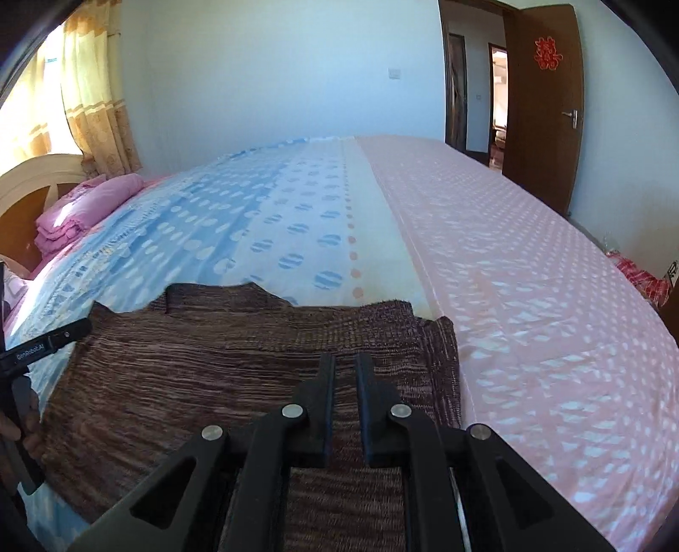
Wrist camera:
Measured point to point, the surface at (437, 298) and the surface at (410, 296) are 2.7 cm apart.
The surface at (410, 296) is at a depth of 24.4 cm.
Seen from the camera, the surface at (253, 215) lies further off than the bed at (530, 297) by about 19.2 cm.
In the real scene, the bed at (530, 297) and the surface at (505, 153) are separated by 276.5 cm, point to point.
Between the surface at (209, 384) and the surface at (437, 298), the one more in the foreground is the surface at (209, 384).
distance from the surface at (545, 294) to the surface at (253, 215) is roughly 44.1 cm
The picture puts the surface at (545, 294) at a depth of 22.2 cm.
The distance between the lens and the surface at (296, 174) is 58.9 cm.
